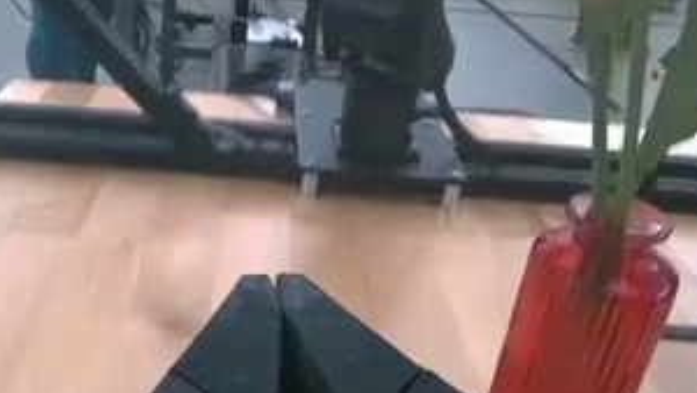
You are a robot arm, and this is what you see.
Does the red vase at pixel <591, 331> fall at a range of less than 620 millimeters from the camera?

Yes

I need to know if pixel <428, 347> is closer than 280 millimeters to the camera.

No

What distance is there between the red vase at pixel <591, 331> and pixel <214, 245>, in mm? Number only.

253

Please give distance of pixel <428, 347> from pixel <138, 168>. Report lengths in mm. Number only.

270

What's the range from the camera to pixel <138, 168>, in mm? Number only.

564

Checking: how far is pixel <207, 229> from my camera right now, in mm? Number only.

500

is pixel <340, 117> closer than 400 millimeters to the camera

No

distance camera pixel <214, 245>
Report lengths in mm. Number only.

480

